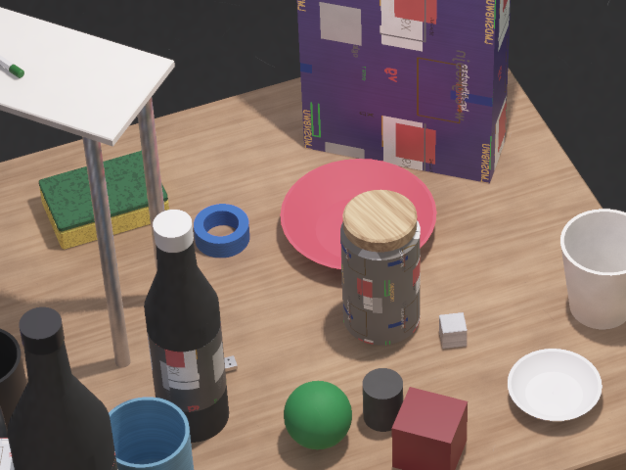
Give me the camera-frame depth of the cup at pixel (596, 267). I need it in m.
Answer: 2.00
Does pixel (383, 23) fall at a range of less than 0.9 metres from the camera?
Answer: No.
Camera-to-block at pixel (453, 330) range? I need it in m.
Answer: 1.96
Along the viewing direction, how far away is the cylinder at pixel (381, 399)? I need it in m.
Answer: 1.88
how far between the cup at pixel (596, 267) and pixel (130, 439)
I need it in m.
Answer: 0.44
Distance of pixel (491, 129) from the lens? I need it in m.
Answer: 2.06
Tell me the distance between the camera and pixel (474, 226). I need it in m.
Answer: 2.07
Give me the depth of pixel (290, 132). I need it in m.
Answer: 2.16
